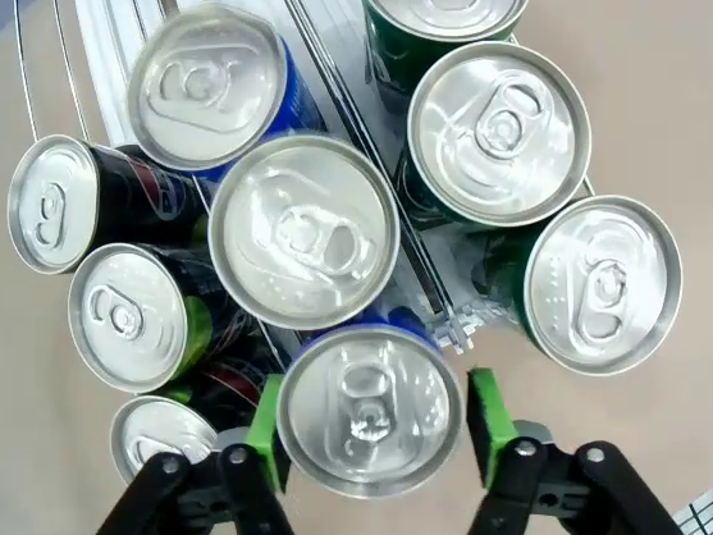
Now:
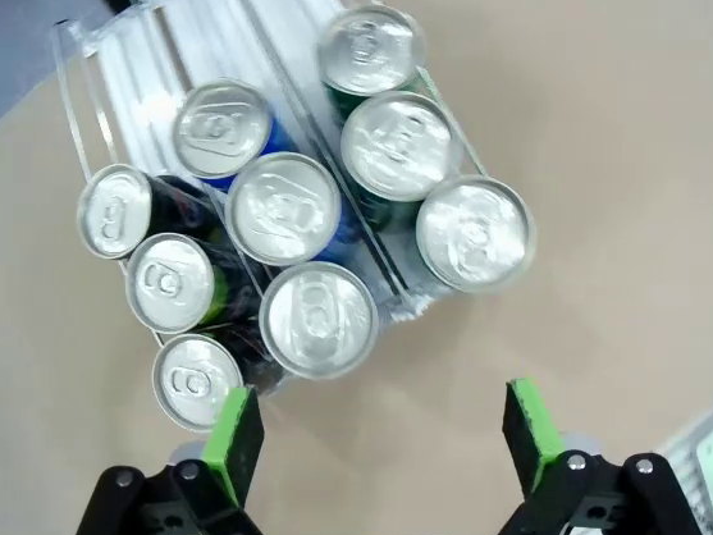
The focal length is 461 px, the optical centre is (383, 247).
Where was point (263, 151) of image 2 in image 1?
[271, 126]
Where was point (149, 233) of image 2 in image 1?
[97, 238]
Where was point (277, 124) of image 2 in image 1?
[294, 79]
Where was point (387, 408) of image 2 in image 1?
hidden
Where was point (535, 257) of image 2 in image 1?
hidden
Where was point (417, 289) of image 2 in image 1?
[466, 309]
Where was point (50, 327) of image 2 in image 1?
[10, 319]
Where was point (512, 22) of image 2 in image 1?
out of view
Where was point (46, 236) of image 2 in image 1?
[5, 209]
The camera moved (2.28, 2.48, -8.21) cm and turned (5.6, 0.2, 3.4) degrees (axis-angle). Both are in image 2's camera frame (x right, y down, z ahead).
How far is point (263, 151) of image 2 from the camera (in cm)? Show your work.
Match in image 1: (271, 126)
Lens distortion: small
Corrected for the turn = (271, 126) rotated by (-5.6, -0.2, -3.4) degrees = (266, 180)
Disparity in y = 180 − 151 = 29 px
Pixels from centre = 180 − 247 = -67 px
Depth = (focal length × move down − pixels from centre × move ahead) / disparity = (461 × 2.48 − (-67) × (-8.21)) / 29 = (1143.28 − 550.07) / 29 = 593.21 / 29 = 20.5 cm
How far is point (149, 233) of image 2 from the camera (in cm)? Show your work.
Match in image 1: (97, 238)
Lens distortion: too large to triangulate
Estimated depth ≈ 22.5 cm
